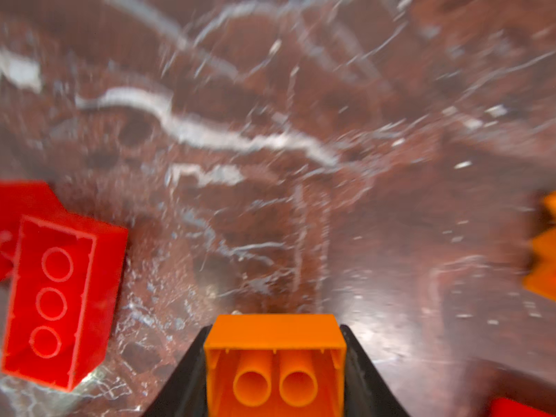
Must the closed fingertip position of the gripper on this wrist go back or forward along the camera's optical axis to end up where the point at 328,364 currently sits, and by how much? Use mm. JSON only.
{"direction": "back", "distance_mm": 22}

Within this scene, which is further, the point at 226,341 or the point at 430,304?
the point at 430,304

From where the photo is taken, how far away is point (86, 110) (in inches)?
4.35

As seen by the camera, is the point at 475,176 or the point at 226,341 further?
the point at 475,176

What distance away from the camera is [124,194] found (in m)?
0.11

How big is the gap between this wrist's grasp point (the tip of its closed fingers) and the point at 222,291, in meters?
0.04

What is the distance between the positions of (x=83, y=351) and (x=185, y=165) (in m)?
0.09

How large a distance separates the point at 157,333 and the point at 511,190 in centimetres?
18.0

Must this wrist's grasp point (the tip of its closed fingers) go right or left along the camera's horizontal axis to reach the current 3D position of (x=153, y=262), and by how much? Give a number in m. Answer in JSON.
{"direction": "left", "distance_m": 0.060}

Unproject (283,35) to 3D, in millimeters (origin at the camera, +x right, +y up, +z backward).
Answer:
(2, 73, -105)

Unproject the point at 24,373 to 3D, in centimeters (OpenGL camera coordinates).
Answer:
(-10.6, -6.5, -9.7)

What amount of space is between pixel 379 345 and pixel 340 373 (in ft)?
0.20

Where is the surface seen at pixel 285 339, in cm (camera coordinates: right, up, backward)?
(0.2, -4.1, -7.8)

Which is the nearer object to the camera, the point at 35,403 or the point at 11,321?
the point at 11,321

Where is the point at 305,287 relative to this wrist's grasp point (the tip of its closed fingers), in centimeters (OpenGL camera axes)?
(1.5, 1.5, -1.9)

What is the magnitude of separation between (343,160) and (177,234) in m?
0.09

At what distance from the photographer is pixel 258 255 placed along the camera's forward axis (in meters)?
0.11

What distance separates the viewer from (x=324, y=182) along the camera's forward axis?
10.9 centimetres

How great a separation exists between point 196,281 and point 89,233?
4.8cm

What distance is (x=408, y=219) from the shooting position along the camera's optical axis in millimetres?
109

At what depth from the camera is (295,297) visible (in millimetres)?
114

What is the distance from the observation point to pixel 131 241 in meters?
0.12

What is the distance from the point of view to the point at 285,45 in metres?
0.10

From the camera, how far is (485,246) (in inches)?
4.30

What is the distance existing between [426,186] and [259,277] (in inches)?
3.44
